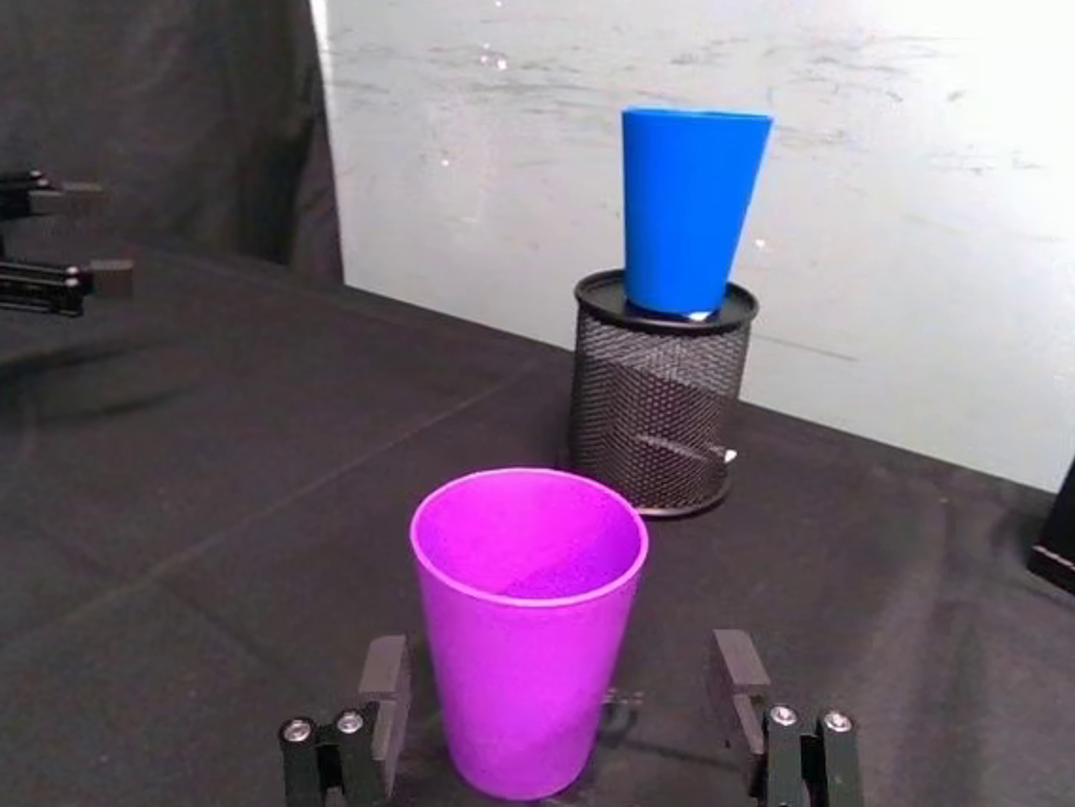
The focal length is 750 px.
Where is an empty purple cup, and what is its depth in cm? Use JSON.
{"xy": [529, 569], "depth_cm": 23.8}
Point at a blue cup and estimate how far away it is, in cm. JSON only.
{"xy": [690, 199], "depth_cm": 30.1}
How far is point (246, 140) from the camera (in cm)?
93.4
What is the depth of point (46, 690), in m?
0.247
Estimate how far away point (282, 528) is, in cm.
33.8
